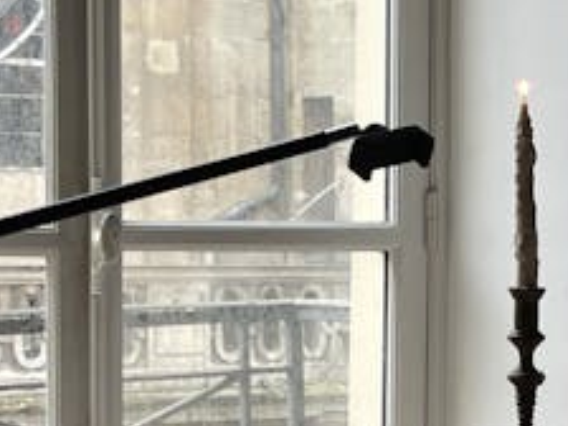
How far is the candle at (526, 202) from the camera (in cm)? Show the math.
Endpoints: (526, 88), (526, 292)
True size ≈ 20.4 cm
Size in pixels = 292 - 88 = 204 px
Focal length ≈ 1980 px
Depth = focal length × true size / size in pixels = 1980 × 20.4 / 204 = 198.0 cm
